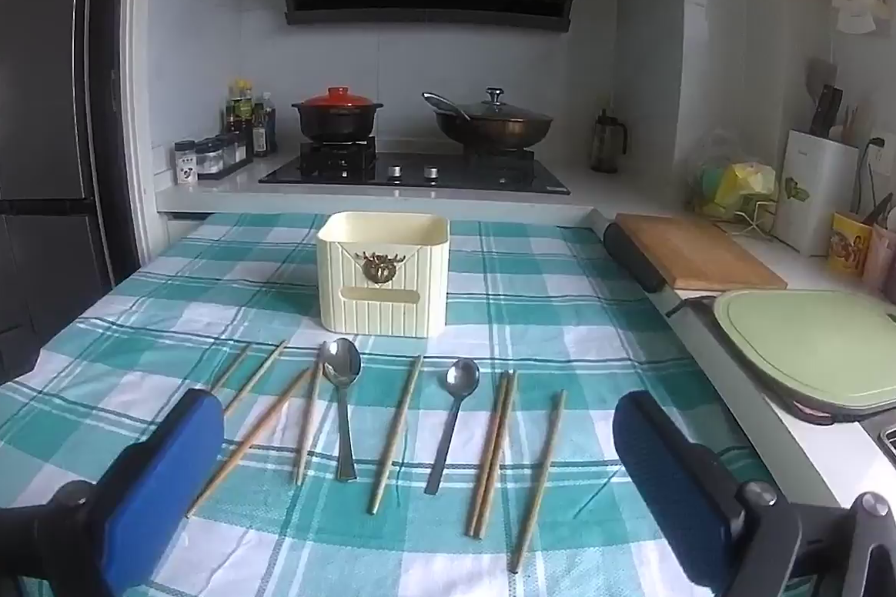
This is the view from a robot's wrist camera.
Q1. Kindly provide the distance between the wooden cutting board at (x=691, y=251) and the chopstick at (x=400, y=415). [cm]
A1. about 54.4 centimeters

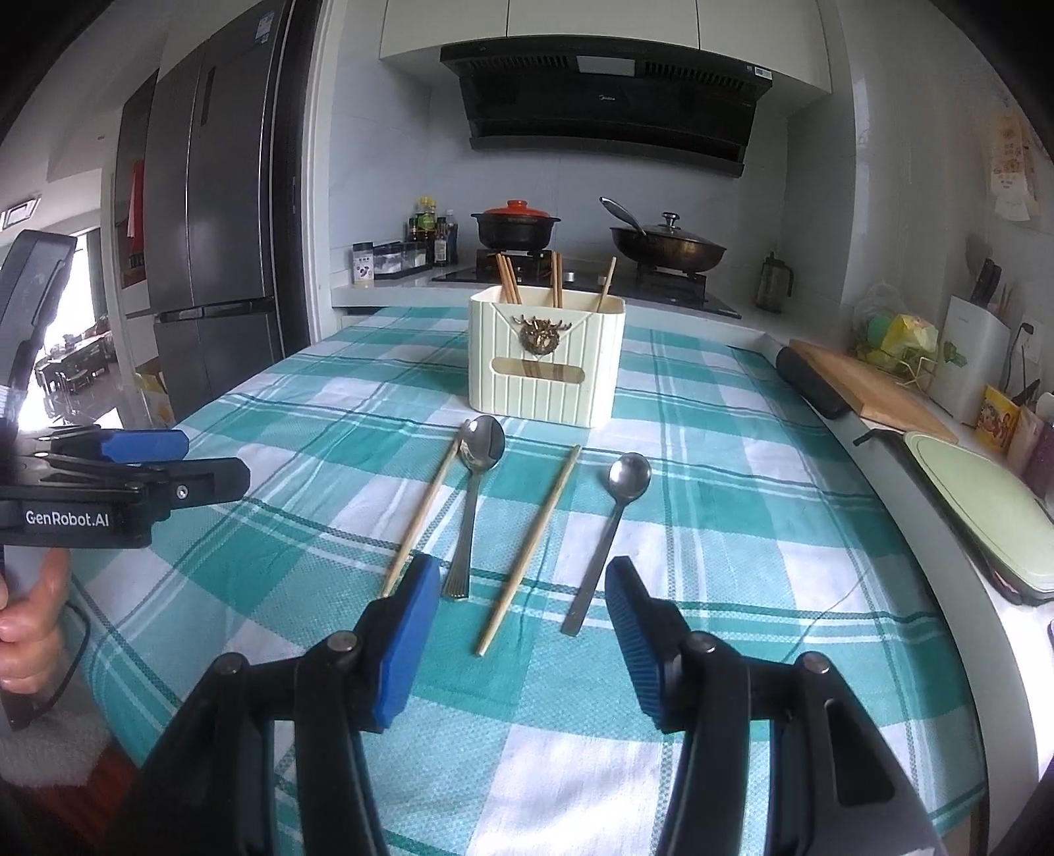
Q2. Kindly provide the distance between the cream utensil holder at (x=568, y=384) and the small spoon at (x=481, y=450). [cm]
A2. about 11.8 centimeters

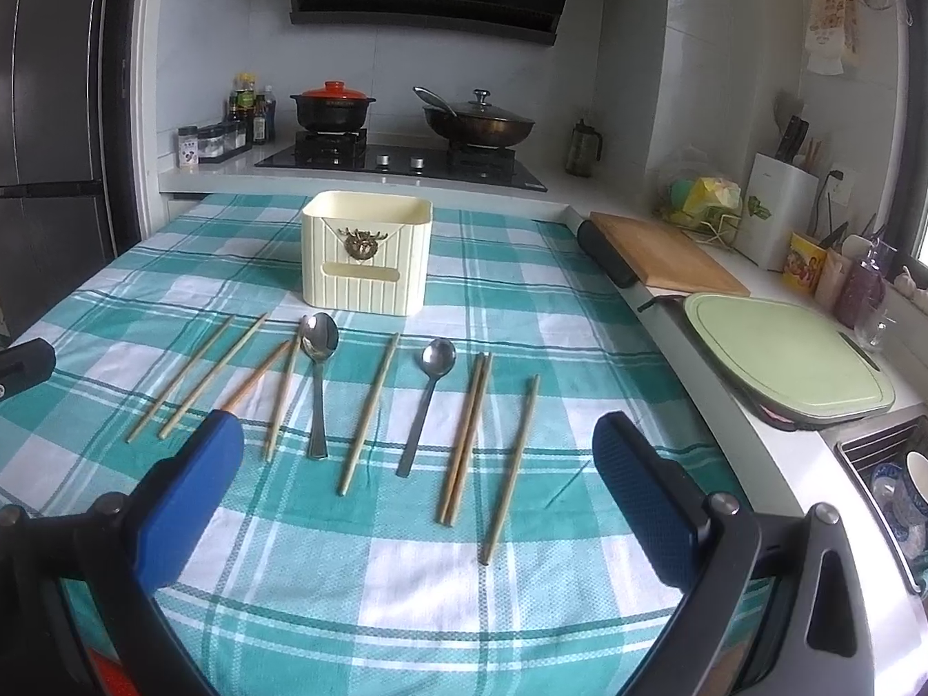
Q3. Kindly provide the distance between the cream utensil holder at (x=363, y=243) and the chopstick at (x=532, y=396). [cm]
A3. about 26.2 centimeters

